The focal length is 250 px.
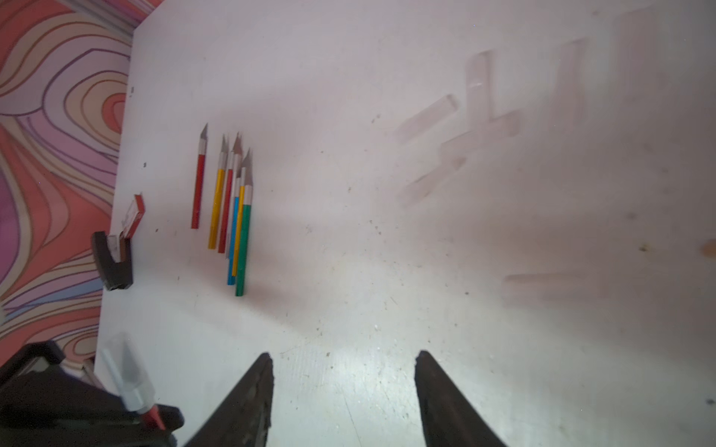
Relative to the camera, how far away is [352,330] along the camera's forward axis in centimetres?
19.9

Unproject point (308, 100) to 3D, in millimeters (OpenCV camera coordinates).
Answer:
(-37, -114, 248)

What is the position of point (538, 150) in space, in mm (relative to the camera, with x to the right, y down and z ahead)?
(111, -39, 145)

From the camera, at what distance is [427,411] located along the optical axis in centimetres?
8.3

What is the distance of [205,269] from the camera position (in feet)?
1.05

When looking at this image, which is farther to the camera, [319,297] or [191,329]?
[191,329]

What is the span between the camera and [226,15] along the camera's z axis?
349 millimetres

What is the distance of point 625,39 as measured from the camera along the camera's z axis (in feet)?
0.42

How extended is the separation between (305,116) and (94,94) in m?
0.61

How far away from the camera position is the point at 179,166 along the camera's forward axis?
381mm

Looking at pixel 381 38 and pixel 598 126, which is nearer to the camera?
pixel 598 126

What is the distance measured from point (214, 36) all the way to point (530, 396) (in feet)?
1.63

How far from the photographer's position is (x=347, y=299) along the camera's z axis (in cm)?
20.4

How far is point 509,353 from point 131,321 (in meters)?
0.55

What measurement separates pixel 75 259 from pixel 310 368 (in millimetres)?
635

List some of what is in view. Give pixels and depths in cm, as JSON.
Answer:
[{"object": "small black holder", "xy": [112, 263], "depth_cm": 42.9}]

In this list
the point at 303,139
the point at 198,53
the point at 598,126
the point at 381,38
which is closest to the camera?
the point at 598,126

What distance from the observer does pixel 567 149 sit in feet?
0.45
